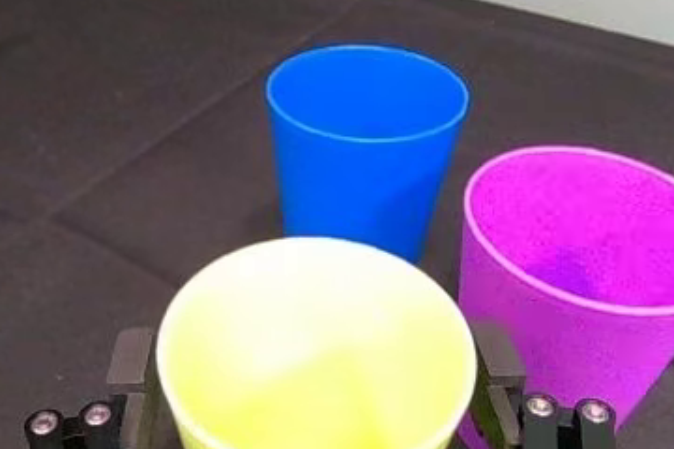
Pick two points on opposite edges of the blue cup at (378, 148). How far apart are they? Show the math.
Physical size: about 5.6 cm
Opposite edges: (272, 126), (448, 163)
Size in pixels = sqrt((448 - 272)^2 + (163 - 126)^2) = 180 px
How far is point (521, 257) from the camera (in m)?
0.22
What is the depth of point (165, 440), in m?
0.23
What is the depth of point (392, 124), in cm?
26.9
